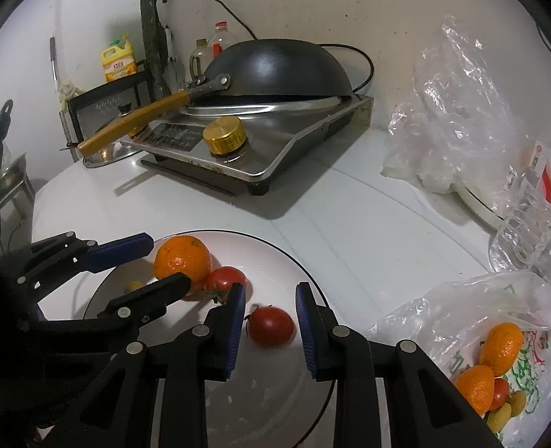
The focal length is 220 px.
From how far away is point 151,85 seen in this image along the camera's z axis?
717 mm

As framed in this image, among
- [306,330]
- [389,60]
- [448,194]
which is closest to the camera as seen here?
[306,330]

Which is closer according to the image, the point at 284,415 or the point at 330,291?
the point at 284,415

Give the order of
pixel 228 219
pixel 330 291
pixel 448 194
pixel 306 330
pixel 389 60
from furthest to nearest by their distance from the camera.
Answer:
pixel 389 60 > pixel 448 194 > pixel 228 219 > pixel 330 291 > pixel 306 330

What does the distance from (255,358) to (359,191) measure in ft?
0.74

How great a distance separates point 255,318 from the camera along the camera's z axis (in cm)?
12.4

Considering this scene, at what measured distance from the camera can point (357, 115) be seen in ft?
1.54

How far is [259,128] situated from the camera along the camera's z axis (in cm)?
22.6

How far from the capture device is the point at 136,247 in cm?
13.9

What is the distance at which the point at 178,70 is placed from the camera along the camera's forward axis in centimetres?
70.0

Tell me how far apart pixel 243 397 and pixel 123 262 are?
4.81 inches

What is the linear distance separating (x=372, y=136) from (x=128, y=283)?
1.617 feet

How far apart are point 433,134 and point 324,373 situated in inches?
10.61

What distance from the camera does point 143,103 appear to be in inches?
32.83

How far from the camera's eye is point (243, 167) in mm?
186

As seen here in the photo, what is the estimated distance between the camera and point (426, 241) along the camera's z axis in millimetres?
203

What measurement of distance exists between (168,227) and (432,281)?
0.904 feet

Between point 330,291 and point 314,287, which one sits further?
point 330,291

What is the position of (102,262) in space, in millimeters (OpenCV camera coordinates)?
(-118, 25, 117)

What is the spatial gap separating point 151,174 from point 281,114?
230 mm

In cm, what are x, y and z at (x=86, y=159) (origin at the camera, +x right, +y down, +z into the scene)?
(-51.3, -18.0, 43.0)

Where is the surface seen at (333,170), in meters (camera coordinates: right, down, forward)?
(0.083, -0.077, 0.309)
